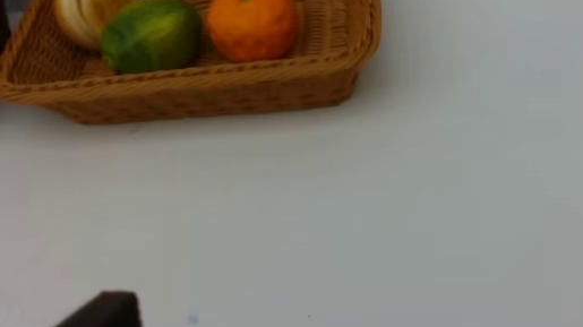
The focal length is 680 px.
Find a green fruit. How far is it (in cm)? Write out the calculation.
Location: (154, 34)
Opposite edges: (102, 35), (200, 35)
Span in pixels = 200 − 102 = 98 px
Real span ≈ 7.4 cm
Distance from the camera = focal length × real span ÷ span in pixels = 680 × 7.4 ÷ 98 = 51.3 cm
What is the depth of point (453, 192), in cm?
46.9
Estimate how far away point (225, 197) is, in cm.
48.8
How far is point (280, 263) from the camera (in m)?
0.444
